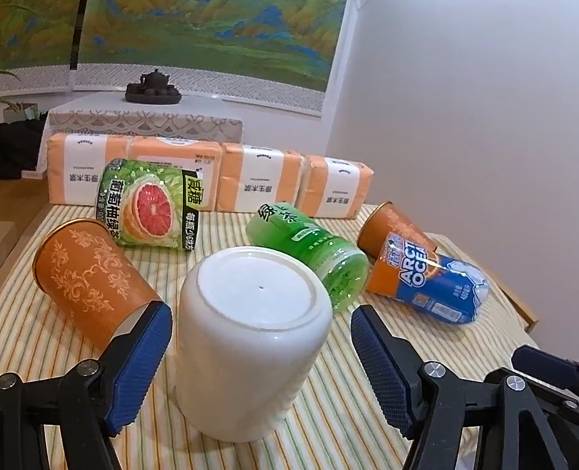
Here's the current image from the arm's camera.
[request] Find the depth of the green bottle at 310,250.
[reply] 25.0 cm
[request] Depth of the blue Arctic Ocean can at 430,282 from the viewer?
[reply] 27.0 cm
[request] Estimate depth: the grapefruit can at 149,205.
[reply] 24.4 cm
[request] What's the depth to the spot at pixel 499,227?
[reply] 82.6 cm
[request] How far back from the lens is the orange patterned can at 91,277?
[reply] 15.3 cm
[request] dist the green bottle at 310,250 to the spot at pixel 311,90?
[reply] 169.3 cm
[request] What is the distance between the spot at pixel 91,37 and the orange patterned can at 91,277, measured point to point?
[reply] 170.4 cm
